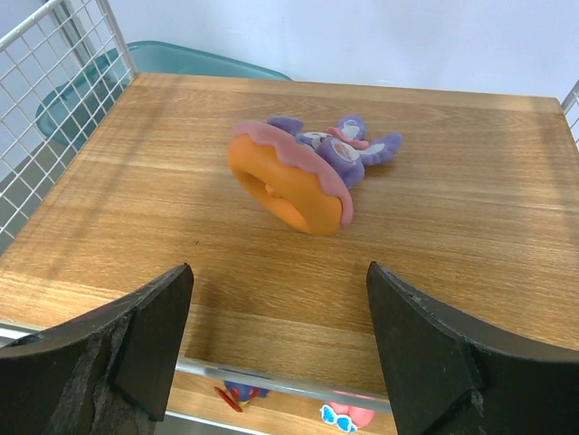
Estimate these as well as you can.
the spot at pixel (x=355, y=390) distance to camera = 13.4 cm
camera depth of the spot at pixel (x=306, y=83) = 24.6 cm
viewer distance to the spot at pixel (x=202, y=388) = 35.6 cm
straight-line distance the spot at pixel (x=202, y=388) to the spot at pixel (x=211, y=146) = 25.9 cm
